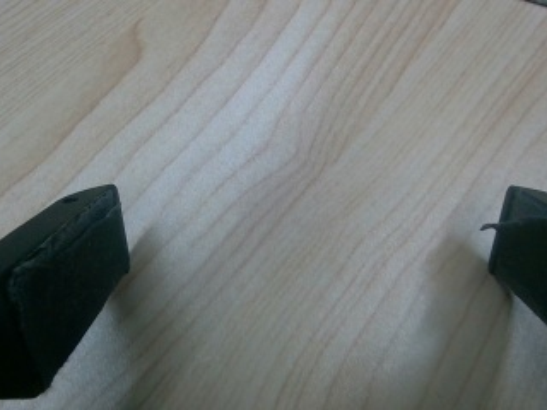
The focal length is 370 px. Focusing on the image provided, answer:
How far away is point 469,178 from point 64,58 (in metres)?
0.14

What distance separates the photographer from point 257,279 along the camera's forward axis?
0.10 m

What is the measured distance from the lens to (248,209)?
104 millimetres

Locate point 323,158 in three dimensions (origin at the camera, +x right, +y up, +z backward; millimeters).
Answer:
(15, 14, -110)

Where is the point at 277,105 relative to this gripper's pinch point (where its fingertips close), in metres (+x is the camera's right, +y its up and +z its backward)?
(-0.011, 0.034, -0.007)

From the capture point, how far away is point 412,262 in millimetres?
99

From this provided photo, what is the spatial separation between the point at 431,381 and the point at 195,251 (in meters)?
0.07

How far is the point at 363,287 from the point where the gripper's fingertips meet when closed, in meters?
0.03

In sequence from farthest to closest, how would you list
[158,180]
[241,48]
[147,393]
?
[241,48], [158,180], [147,393]

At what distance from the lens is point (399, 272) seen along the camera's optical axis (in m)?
0.10

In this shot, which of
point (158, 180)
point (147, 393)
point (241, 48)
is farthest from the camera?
point (241, 48)

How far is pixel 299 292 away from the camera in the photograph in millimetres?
96

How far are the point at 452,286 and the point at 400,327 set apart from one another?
0.02 meters

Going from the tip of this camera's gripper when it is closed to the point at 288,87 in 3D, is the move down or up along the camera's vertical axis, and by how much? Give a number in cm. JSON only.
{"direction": "up", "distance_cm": 4.0}

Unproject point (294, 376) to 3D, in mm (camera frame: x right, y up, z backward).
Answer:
(5, -40, -87)

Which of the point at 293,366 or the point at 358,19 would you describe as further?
the point at 358,19

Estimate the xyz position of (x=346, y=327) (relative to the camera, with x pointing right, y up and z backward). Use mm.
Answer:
(18, -30, -91)

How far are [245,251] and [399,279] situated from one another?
0.136ft

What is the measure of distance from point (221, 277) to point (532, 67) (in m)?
0.12

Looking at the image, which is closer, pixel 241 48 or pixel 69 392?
pixel 69 392

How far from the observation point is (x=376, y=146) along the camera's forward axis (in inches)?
4.42

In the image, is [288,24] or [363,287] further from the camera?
[288,24]

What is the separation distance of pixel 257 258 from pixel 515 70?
109 mm

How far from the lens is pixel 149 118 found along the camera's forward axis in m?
0.12

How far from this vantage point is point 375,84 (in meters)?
0.12

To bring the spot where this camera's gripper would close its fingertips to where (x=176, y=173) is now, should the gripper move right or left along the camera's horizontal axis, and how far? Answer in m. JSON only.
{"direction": "left", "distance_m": 0.040}

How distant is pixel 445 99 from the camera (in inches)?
4.76
